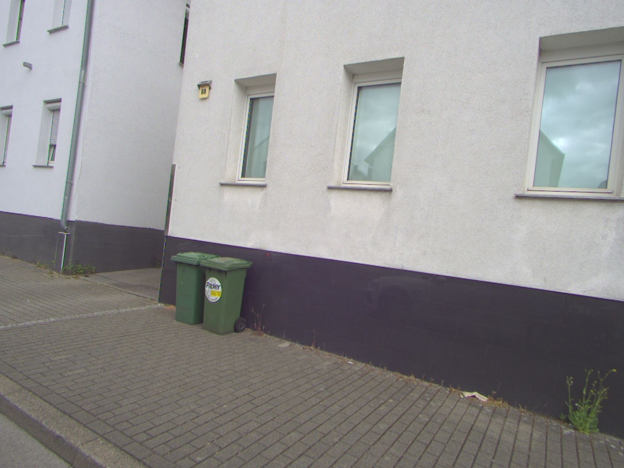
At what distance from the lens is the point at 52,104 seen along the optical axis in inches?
346

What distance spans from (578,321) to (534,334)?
0.37 meters

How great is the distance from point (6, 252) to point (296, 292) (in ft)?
27.2

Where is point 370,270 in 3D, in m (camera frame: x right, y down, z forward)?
(0.68, 0.40, 4.40)

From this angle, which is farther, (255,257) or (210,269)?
(255,257)

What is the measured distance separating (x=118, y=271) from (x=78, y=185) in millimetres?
1954

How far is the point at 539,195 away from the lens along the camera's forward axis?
3826 millimetres

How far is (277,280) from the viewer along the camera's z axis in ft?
16.6

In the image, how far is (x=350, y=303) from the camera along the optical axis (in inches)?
176

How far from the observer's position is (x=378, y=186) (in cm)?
473

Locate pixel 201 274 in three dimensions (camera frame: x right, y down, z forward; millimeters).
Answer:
(-1487, 526, 5201)

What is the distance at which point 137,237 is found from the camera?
9.08 meters

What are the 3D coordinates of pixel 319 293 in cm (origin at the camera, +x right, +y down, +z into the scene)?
(9, 70, 472)

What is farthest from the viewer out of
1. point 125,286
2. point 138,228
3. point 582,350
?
point 138,228

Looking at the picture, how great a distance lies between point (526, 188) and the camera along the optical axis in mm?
3757

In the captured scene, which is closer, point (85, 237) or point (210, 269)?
point (210, 269)

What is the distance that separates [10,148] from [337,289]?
9391 mm

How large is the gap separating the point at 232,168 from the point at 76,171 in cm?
412

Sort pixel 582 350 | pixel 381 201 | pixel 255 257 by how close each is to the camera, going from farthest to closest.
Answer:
pixel 255 257, pixel 381 201, pixel 582 350

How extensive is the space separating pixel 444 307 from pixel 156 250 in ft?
25.0

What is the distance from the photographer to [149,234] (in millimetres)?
9330

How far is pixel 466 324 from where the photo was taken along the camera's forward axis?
381 centimetres

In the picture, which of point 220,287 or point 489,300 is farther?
point 220,287
